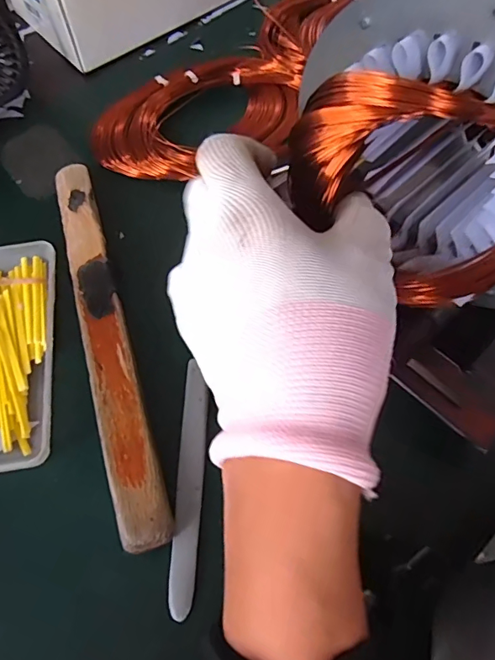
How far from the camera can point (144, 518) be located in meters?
0.244

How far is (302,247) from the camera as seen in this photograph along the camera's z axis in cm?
18.1

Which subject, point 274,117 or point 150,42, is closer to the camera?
point 274,117

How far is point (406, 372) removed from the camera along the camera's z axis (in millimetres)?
269

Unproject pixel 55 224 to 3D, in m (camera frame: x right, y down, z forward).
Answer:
(-0.142, -0.078, 0.332)

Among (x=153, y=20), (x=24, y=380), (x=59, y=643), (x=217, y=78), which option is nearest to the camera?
(x=59, y=643)

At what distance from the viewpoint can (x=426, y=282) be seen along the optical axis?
0.212 meters

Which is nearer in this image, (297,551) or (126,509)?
(297,551)

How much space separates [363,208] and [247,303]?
72mm

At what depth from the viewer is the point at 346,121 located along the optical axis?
187 mm

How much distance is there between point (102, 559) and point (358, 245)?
21.3 cm

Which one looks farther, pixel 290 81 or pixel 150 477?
pixel 290 81

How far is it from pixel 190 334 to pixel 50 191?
22.5cm

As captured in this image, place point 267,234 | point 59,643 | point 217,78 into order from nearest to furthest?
point 267,234 < point 59,643 < point 217,78

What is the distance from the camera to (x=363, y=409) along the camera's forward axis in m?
0.172

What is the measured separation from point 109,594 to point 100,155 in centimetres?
31.3

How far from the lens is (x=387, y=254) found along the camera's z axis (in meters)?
0.199

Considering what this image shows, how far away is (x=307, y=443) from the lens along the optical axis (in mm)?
162

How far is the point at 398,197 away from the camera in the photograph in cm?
24.0

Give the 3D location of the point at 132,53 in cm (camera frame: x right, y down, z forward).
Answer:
(-11.7, -28.1, 44.5)

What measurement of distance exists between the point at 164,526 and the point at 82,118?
1.154ft

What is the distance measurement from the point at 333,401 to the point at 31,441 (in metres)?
0.196

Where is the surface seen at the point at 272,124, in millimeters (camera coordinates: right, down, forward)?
(22, -179, 400)
